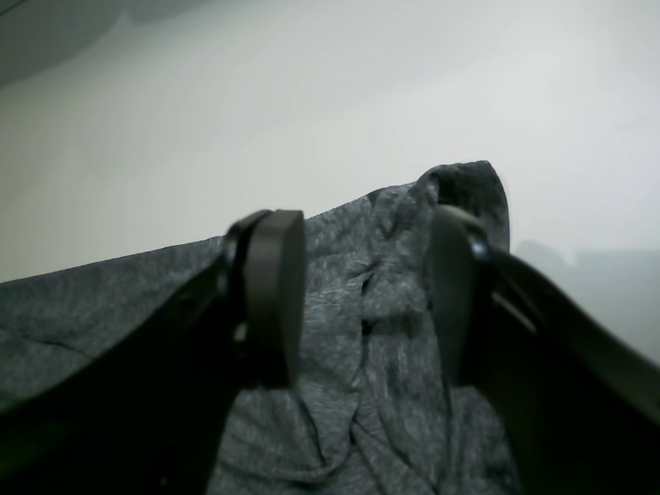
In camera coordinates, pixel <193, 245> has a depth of 33.8 centimeters.
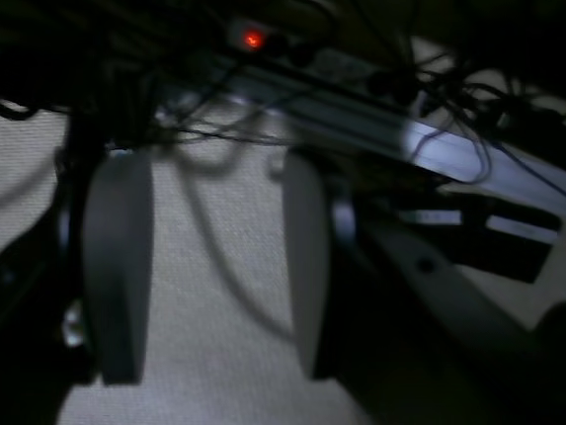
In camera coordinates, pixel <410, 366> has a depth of 7.6 centimeters.
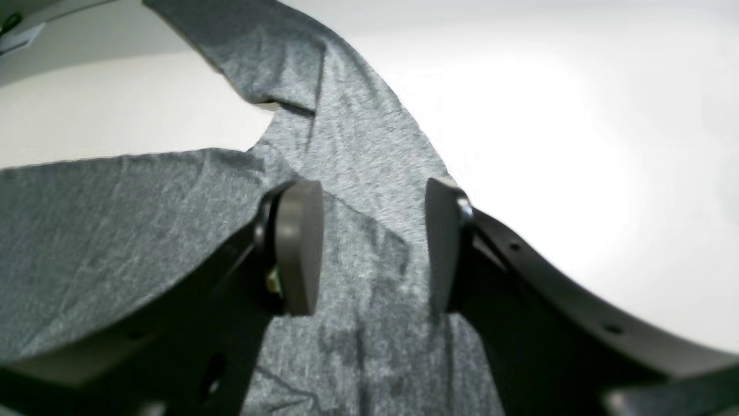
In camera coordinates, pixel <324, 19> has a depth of 43.3 centimeters.
